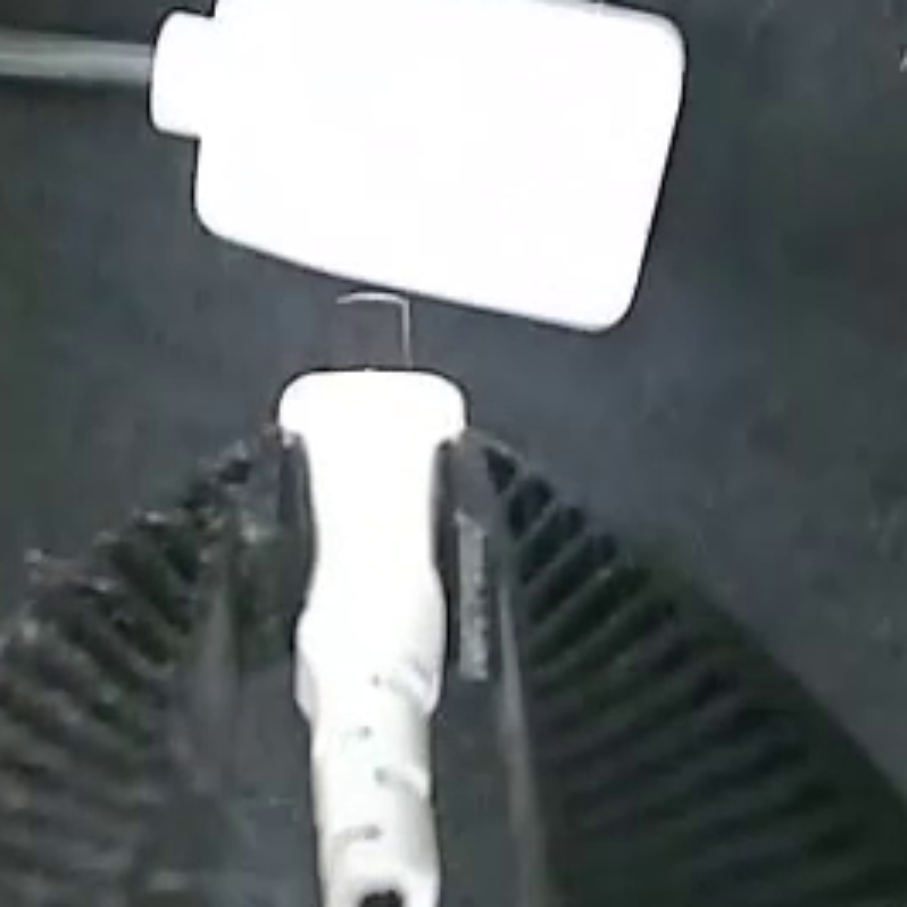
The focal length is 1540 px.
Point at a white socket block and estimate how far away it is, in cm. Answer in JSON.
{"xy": [424, 138], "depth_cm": 15.8}
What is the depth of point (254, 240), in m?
0.166
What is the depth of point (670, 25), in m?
0.174
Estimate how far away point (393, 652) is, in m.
0.119
